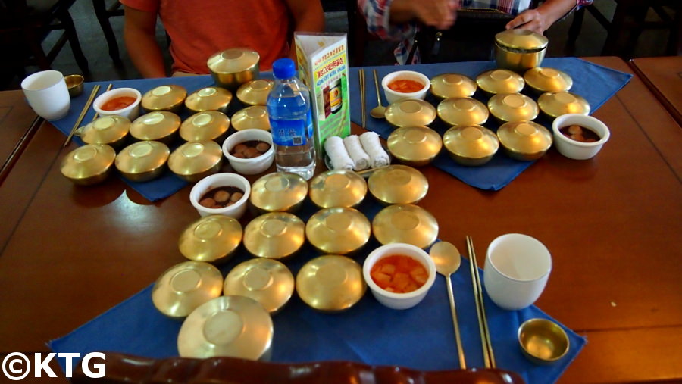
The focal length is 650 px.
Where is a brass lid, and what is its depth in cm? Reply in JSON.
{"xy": [226, 329], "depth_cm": 71.9}
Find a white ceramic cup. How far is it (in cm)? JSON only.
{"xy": [516, 270], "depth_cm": 82.4}
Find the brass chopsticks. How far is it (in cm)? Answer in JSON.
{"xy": [480, 307], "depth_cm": 78.2}
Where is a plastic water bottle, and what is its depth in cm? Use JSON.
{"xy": [291, 120], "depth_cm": 90.5}
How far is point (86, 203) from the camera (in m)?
0.951
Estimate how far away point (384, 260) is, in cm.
81.5
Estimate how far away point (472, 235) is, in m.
0.871
